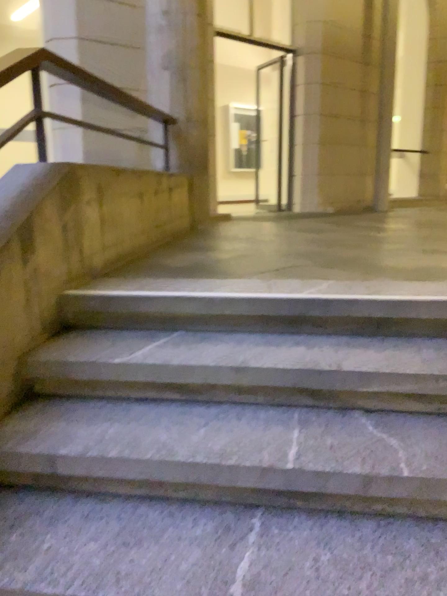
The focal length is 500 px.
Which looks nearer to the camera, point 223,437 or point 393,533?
point 393,533

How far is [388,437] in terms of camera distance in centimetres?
144

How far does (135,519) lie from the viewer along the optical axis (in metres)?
1.34

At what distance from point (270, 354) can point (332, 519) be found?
57 cm

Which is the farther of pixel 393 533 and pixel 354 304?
pixel 354 304

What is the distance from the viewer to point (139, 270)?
2561mm

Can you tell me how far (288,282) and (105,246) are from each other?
0.98 meters

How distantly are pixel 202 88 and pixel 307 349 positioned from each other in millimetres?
3355

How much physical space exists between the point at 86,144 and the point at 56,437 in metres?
3.54

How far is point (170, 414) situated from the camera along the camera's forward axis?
1612 mm

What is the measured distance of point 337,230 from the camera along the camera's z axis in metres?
4.07

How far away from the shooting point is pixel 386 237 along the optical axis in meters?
3.58

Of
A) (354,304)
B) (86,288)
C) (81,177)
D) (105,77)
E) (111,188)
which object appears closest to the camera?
(354,304)

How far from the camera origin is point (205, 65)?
4395mm

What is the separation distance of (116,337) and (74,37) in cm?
379

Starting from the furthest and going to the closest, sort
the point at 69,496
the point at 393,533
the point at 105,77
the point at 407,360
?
the point at 105,77
the point at 407,360
the point at 69,496
the point at 393,533

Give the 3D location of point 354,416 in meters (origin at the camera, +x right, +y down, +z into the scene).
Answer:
(0.41, 0.39, 1.55)

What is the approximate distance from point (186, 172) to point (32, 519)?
3.48 meters

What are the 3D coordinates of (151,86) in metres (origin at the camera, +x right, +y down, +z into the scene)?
(-0.61, -1.75, 4.25)

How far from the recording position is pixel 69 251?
2.11 meters

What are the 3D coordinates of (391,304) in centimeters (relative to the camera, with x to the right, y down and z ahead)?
(62, 5, 184)

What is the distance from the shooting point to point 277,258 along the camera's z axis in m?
2.75

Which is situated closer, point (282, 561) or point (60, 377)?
point (282, 561)
